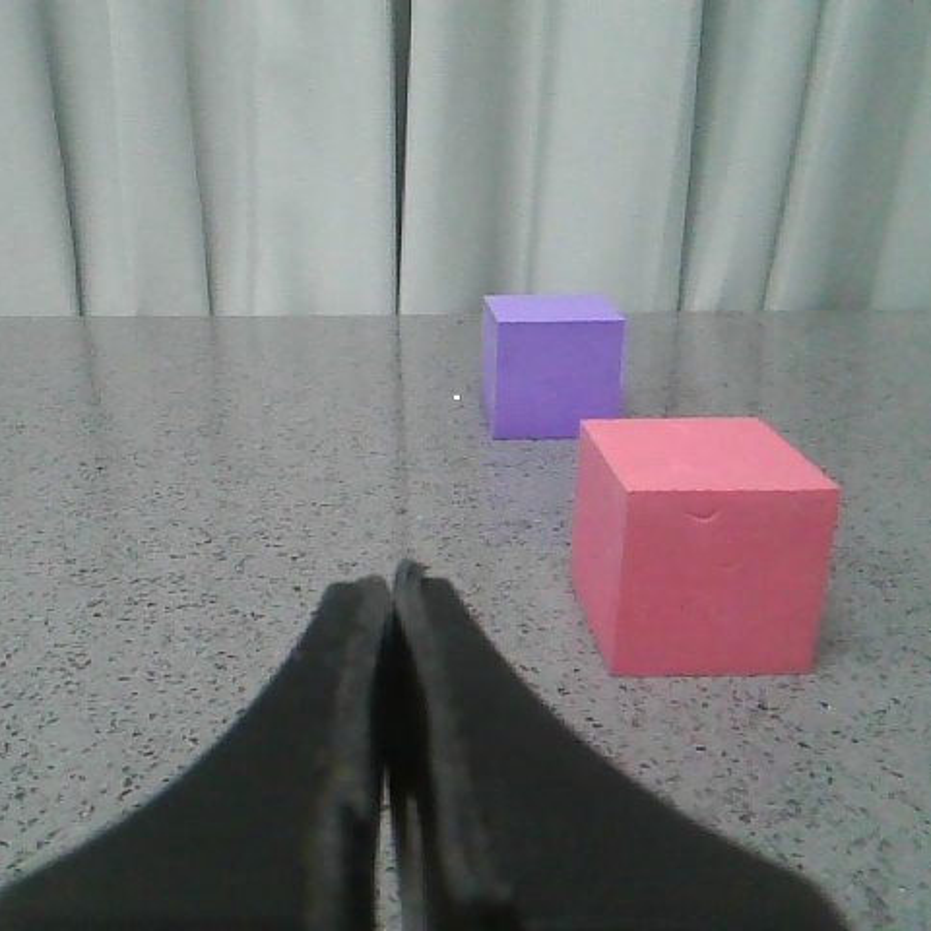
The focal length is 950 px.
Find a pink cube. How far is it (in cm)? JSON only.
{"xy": [703, 524], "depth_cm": 26.6}
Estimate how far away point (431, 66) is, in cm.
65.6
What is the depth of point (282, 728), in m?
0.08
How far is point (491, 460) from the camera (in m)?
0.44
